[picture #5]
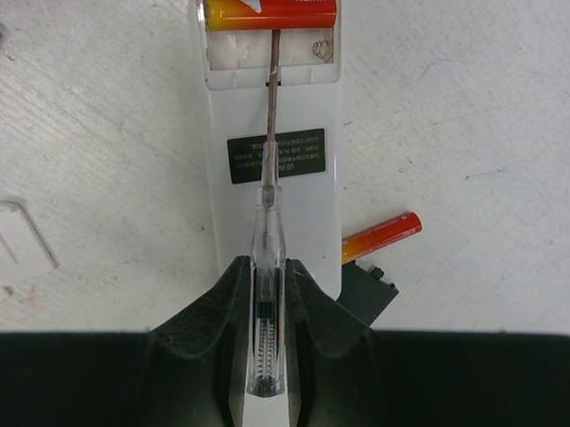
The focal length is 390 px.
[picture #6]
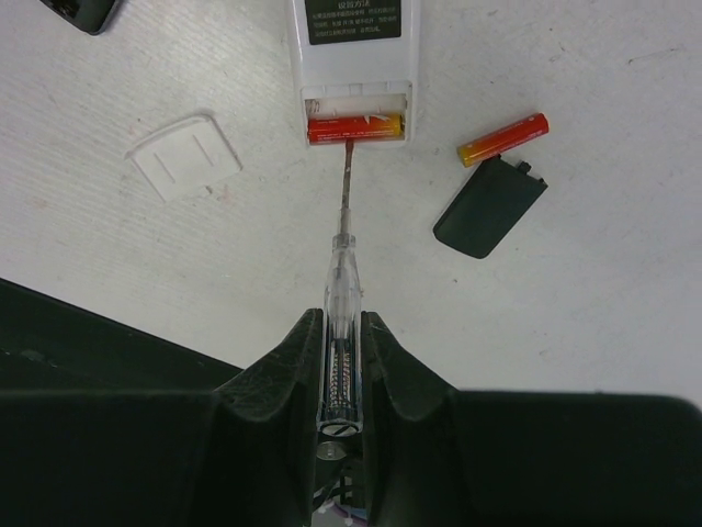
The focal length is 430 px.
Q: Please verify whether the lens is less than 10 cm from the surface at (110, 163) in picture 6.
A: No.
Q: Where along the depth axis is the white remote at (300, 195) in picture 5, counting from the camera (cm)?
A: 15.6 cm.
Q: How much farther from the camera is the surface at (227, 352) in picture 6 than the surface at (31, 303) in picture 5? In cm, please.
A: 14.2 cm.
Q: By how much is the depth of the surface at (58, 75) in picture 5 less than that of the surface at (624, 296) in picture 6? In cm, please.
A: 14.9 cm.
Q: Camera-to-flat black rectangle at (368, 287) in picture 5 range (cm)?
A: 19.6 cm.
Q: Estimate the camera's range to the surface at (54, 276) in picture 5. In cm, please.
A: 16.2 cm.
